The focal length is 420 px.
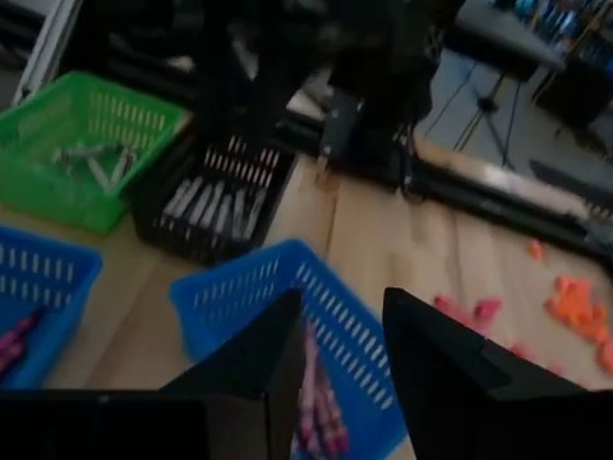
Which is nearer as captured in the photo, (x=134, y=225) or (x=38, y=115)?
(x=134, y=225)

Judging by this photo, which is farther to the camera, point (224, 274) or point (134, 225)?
point (134, 225)

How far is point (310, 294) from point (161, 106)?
23.8 cm

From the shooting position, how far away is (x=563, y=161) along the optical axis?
3.32m

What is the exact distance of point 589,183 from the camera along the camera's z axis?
315.0 cm

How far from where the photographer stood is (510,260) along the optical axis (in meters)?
0.51

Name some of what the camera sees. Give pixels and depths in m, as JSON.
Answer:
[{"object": "black tray", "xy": [212, 198], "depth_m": 0.403}]

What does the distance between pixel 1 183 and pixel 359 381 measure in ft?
0.99

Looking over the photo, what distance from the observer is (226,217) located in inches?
15.45

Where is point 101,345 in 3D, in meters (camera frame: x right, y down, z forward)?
(-0.136, 0.076, 0.271)

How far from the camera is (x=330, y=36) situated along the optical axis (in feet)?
0.80

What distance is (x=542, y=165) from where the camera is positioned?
3.10 m

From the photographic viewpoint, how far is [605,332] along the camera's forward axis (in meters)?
0.45

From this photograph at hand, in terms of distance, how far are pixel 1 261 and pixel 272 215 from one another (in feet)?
0.61

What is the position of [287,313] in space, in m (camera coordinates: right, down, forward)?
(-0.004, 0.018, 0.088)

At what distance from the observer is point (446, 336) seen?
0.08 metres

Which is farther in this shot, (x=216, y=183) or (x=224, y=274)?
(x=216, y=183)

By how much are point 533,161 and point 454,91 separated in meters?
0.82
